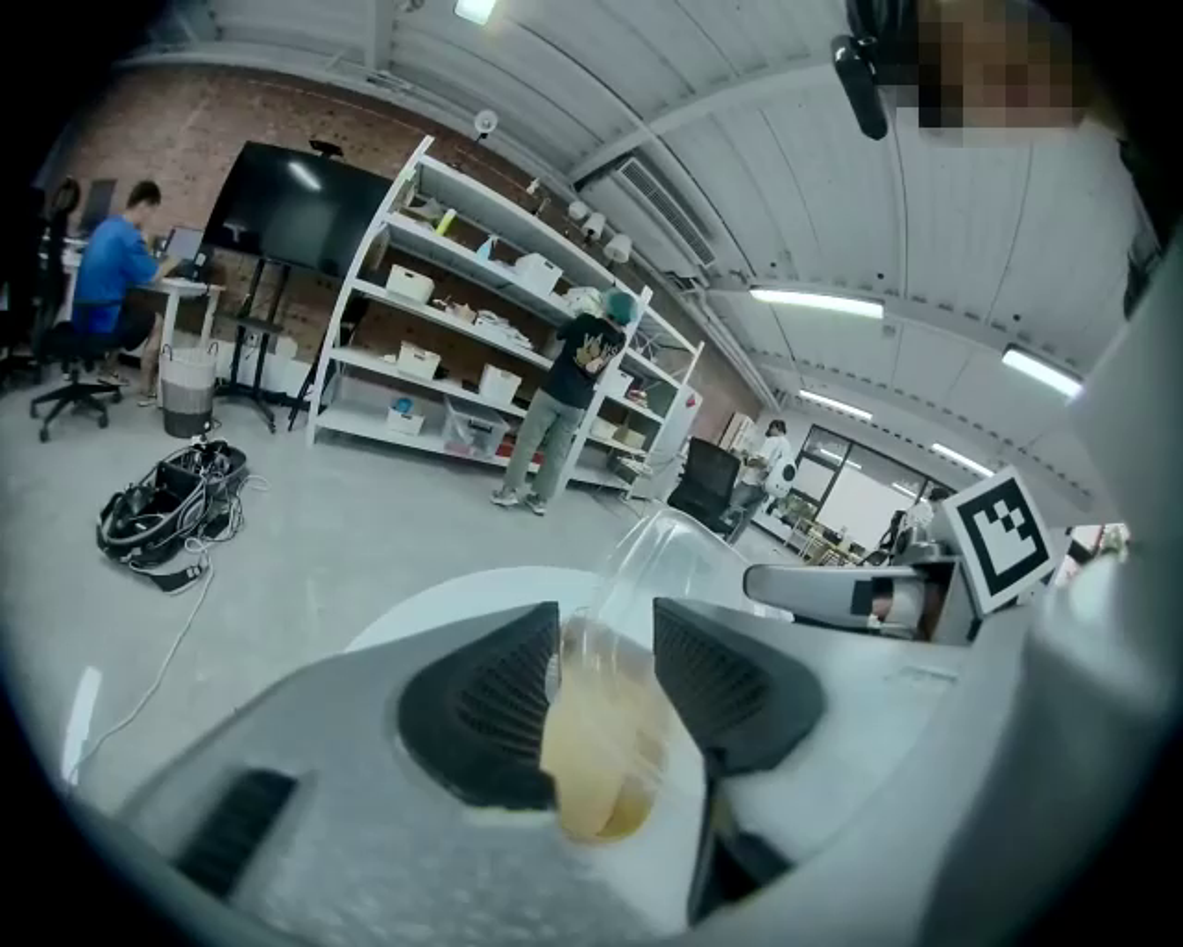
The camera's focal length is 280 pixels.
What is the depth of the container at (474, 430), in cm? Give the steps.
Real span ~ 43.1 cm
Edges: (443, 423), (502, 439)
Span in pixels = sqrt((502 - 443)**2 + (439 - 423)**2) = 61 px
Depth = focal length * real span / span in pixels = 280 * 43.1 / 61 = 197.8 cm
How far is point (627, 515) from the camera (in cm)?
283.9
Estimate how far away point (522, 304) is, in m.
2.251
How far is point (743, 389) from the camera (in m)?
5.017
